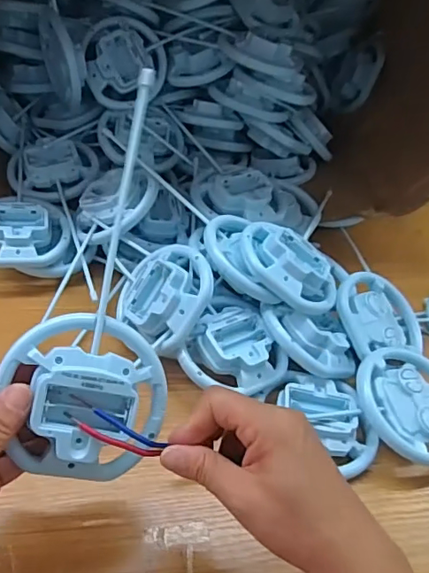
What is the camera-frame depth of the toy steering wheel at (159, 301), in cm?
47.2
